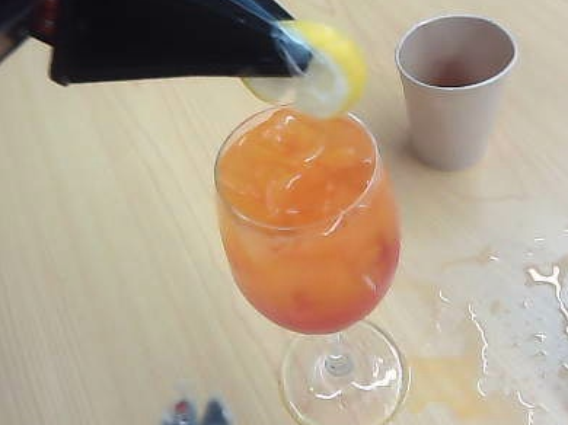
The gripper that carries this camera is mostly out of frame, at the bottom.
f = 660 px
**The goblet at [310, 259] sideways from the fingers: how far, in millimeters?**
right by 24 millimeters

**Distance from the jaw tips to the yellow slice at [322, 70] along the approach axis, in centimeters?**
14.8 centimeters

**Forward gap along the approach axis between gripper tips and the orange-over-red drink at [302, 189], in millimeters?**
145 millimeters

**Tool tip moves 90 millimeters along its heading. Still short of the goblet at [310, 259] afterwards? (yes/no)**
yes

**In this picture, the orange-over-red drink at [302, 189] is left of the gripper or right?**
right

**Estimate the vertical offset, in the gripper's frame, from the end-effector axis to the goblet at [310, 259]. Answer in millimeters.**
down by 79 millimeters

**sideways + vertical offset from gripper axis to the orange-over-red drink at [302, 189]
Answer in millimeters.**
right by 21 millimeters and down by 61 millimeters

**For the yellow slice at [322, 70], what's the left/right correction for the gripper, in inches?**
right by 1.0 inches

